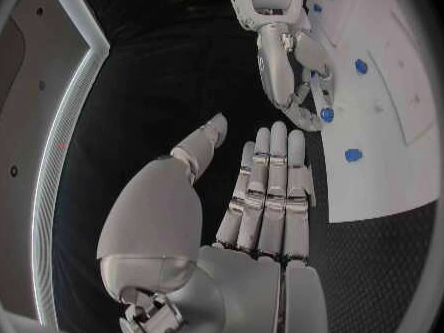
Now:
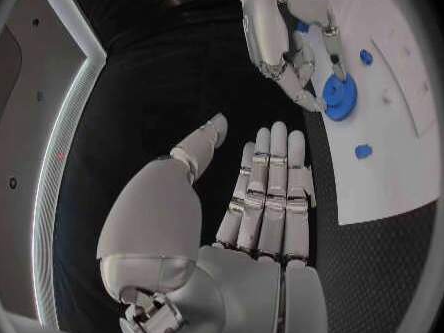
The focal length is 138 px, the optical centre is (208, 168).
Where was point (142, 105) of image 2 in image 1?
[144, 98]
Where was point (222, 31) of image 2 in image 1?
[226, 28]
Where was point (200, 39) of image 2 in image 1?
[203, 35]
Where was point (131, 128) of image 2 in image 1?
[132, 120]
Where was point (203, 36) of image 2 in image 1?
[206, 32]
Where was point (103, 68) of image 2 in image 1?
[106, 59]
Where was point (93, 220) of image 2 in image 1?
[93, 209]
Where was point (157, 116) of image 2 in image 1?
[159, 109]
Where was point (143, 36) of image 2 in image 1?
[146, 29]
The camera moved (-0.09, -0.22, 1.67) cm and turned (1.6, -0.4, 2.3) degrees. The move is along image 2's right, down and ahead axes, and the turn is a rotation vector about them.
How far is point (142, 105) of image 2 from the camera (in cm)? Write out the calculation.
Same point in image 1: (144, 98)
Lens distortion: too large to triangulate
Estimated depth ~ 83.5 cm
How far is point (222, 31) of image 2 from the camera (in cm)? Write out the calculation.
Same point in image 1: (226, 28)
Lens distortion: small
With the camera's turn undone = (226, 28) rotated by (-1.6, 0.4, -2.3) degrees = (221, 35)
Parallax in y = 35 - 31 = 4 px, too small to triangulate
Estimated depth ~ 100.7 cm
